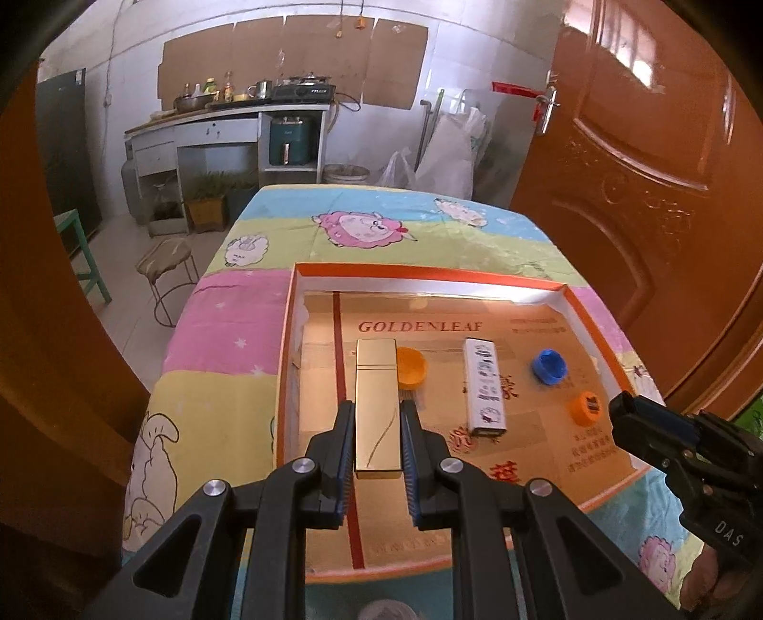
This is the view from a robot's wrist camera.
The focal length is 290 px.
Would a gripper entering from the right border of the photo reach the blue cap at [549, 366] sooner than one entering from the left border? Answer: yes
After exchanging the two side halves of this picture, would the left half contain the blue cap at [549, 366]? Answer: yes
